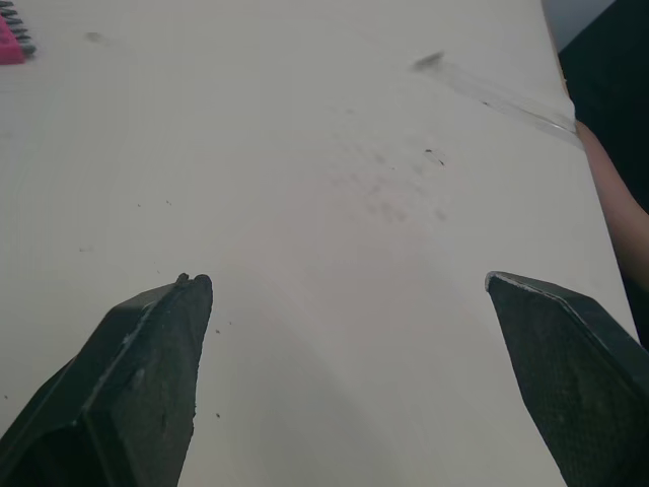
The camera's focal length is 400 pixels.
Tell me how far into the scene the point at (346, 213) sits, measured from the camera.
About 19.0 centimeters.
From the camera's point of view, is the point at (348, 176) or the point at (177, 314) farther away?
The point at (348, 176), it's more distant.
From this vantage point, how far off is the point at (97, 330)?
Estimated at 6.6 centimeters.
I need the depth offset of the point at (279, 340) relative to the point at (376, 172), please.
-7.9 centimeters, approximately.
